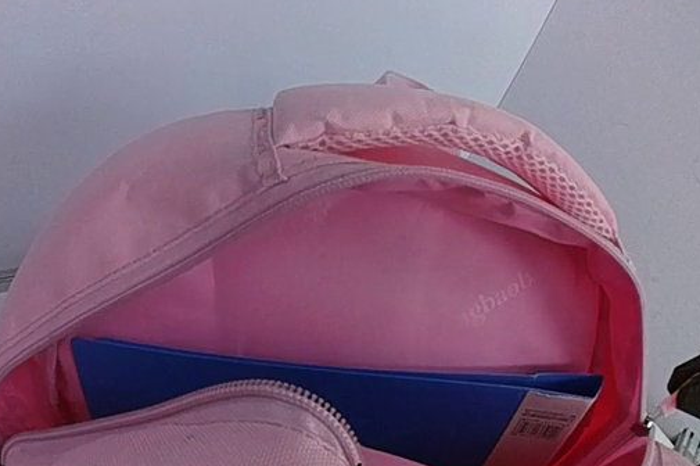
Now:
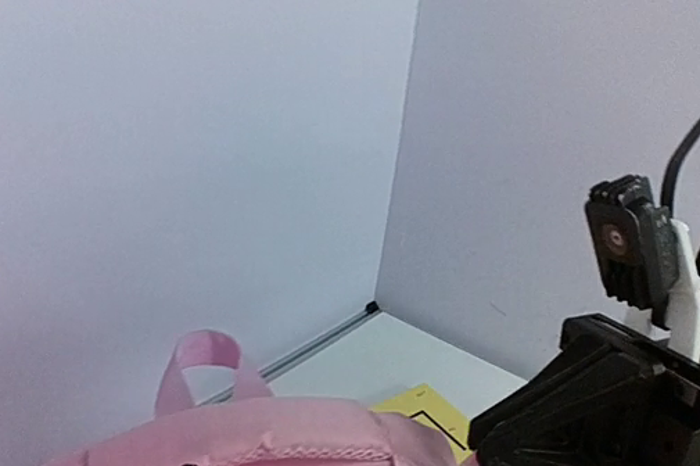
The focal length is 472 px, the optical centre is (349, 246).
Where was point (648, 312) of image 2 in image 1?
moved
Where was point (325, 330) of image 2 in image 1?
hidden
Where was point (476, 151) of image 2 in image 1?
[606, 84]
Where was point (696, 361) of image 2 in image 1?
out of view
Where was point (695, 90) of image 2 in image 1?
out of view
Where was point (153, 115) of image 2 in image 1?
out of view
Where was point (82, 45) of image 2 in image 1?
out of view
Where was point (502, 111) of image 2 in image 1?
[646, 56]
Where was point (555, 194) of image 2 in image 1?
[669, 156]
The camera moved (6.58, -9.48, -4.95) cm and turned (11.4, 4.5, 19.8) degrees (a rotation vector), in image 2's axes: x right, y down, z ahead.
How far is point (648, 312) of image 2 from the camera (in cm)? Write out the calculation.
Same point in image 1: it moved, so can't triangulate
Depth ≈ 20.4 cm
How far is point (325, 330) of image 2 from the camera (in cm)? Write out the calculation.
Same point in image 1: hidden, so can't triangulate
Depth ≈ 102.8 cm
